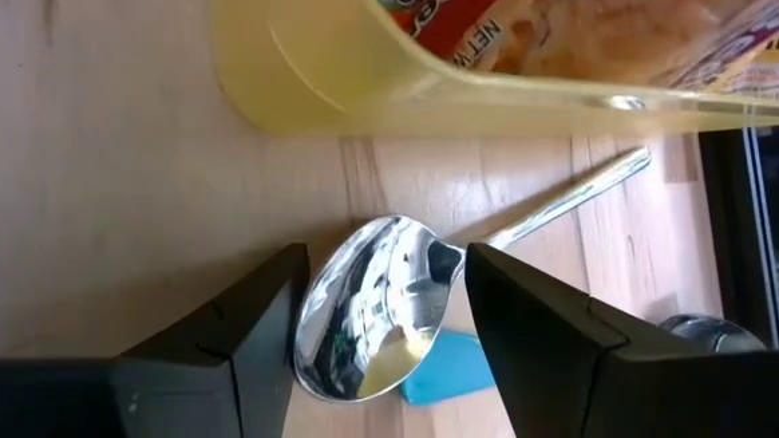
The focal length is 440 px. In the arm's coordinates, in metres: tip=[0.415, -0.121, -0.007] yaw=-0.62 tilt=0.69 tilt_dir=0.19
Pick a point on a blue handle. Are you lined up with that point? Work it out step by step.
Blue handle: at (453, 369)
Spot straight below the gripper: (395, 268)
Gap right in the picture: about 0.022 m
Gap up in the picture: about -0.030 m
Picture right, in the arm's axes = (cos(yaw), sin(yaw)) = (cos(-0.62), sin(-0.62)) = (0.814, -0.581)
Picture up, in the arm's axes = (-sin(yaw), cos(yaw)) = (0.581, 0.814)
Move = gap right * picture right + gap up * picture up = 0.022 * (0.814, -0.581) + (-0.030) * (0.581, 0.814) = (0.000, -0.037) m
Target = tip + move = (0.415, -0.121) + (0.000, -0.037) = (0.415, -0.158) m
Length of the move = sqrt(0.000^2 + (-0.037)^2) = 0.037 m
Lined up (within 0.02 m)? 0.037 >= 0.02, so no
